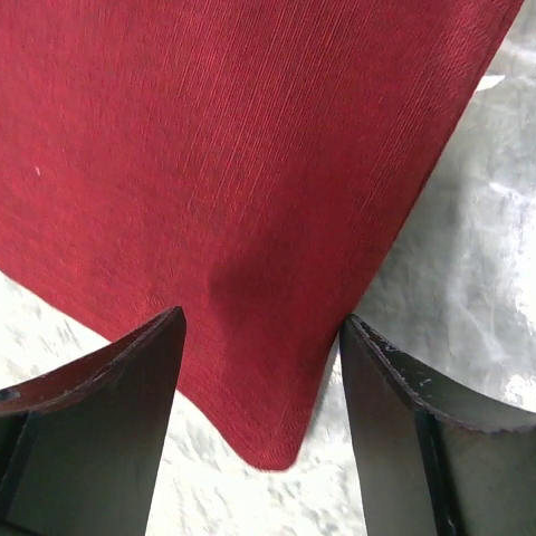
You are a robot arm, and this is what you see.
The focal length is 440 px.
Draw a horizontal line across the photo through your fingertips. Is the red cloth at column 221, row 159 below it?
no
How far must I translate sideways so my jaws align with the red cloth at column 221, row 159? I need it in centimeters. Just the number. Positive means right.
-1.5
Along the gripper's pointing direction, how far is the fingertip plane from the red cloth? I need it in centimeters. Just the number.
4.8
